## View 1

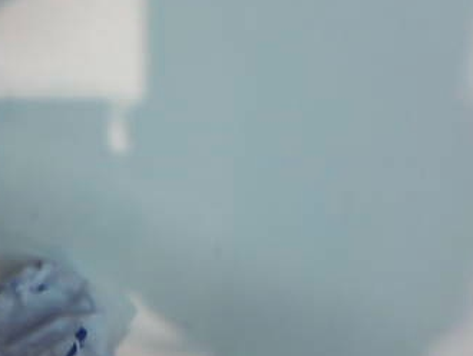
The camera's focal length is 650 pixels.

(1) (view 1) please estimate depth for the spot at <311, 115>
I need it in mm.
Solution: 164
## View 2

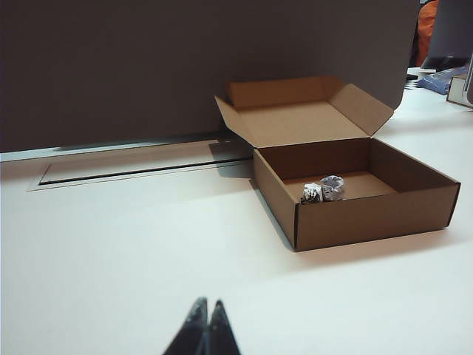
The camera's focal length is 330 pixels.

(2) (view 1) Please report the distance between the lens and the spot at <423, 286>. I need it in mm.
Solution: 180
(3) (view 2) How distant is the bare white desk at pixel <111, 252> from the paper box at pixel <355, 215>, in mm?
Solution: 284
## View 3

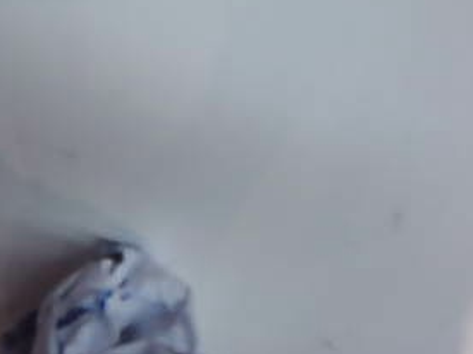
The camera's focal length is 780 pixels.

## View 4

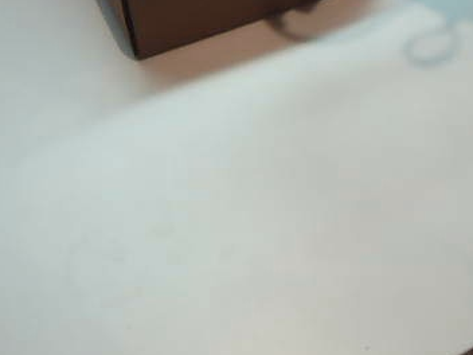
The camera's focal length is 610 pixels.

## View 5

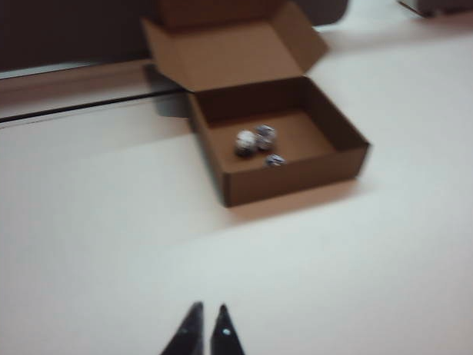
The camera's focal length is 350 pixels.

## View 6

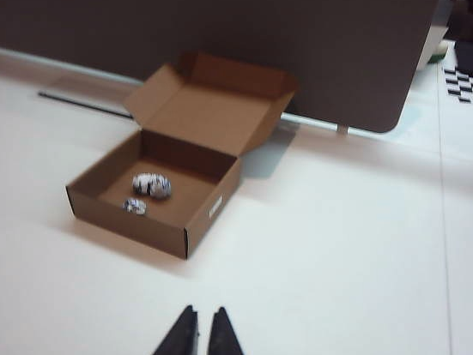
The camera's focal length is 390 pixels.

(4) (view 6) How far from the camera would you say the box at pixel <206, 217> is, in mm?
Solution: 584
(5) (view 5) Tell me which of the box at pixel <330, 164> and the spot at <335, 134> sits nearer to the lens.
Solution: box at pixel <330, 164>
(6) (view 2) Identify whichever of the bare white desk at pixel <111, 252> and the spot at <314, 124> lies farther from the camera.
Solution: spot at <314, 124>
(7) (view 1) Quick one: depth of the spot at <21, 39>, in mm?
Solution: 154
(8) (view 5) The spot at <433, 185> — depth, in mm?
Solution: 501
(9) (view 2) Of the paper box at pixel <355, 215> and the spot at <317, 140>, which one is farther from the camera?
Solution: spot at <317, 140>
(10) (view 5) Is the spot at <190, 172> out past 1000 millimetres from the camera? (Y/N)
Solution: N
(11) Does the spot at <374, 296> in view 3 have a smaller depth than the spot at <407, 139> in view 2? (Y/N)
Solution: Y
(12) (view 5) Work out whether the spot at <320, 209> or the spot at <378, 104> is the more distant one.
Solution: spot at <378, 104>
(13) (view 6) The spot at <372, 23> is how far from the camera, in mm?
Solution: 685
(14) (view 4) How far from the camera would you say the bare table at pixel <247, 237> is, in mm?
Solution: 386
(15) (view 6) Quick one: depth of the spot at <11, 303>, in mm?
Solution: 500
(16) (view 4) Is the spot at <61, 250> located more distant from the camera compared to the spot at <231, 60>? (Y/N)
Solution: N
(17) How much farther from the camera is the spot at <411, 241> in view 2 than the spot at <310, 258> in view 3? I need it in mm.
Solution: 277
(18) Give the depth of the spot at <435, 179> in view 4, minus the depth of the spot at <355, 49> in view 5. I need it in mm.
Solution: -397
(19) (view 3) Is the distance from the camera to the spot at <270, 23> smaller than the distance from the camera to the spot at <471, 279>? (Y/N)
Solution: Y
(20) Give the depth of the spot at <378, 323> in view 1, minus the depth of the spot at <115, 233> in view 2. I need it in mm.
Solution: -248
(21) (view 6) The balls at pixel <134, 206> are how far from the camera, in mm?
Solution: 605
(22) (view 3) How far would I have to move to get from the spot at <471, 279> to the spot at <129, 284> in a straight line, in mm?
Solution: 56
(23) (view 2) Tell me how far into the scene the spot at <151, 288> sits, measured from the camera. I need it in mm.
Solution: 338
